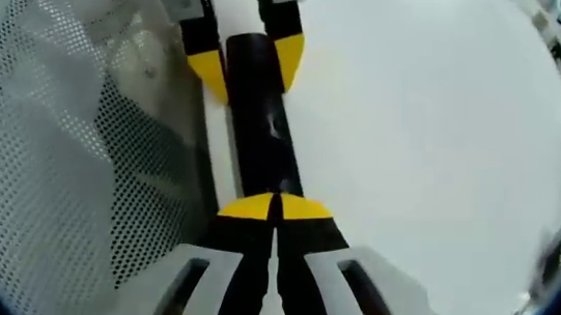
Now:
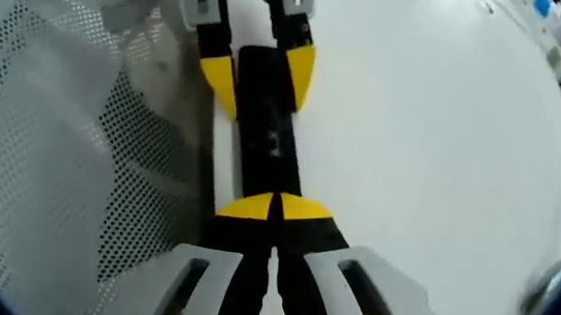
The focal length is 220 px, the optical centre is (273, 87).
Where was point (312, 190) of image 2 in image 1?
[313, 174]
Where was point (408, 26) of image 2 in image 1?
[389, 4]
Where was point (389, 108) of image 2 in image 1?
[379, 85]
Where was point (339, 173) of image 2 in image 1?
[337, 155]
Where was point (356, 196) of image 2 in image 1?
[357, 175]
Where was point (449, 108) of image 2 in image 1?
[439, 80]
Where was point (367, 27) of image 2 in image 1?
[349, 9]
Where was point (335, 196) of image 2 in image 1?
[336, 177]
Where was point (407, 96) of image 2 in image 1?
[395, 73]
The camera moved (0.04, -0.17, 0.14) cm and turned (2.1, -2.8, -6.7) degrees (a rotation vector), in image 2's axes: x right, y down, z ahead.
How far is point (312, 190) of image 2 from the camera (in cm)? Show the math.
Match in image 1: (313, 174)
Lens distortion: too large to triangulate
Estimated depth ~ 14.7 cm
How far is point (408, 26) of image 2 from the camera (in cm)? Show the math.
Match in image 1: (389, 4)
Lens distortion: too large to triangulate
Estimated depth ~ 24.5 cm
